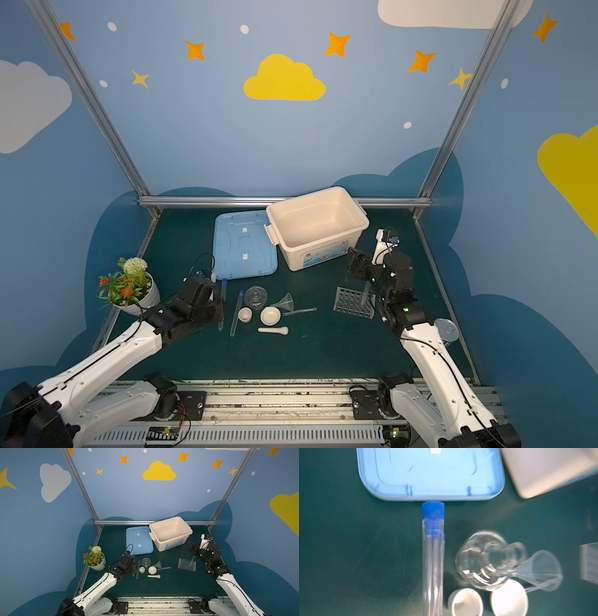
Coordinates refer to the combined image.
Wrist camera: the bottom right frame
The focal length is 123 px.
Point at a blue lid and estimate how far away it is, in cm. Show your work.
Pixel: (429, 470)
Edges: (358, 467), (503, 467)
Apparent size = 503 - 358 = 145 px
Actual size: about 24.1 cm
Depth = focal length * actual size / apparent size = 123 * 24.1 / 145 = 20.4 cm
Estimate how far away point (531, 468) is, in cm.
20.8
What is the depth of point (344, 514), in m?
0.169
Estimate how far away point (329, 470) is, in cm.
17.0
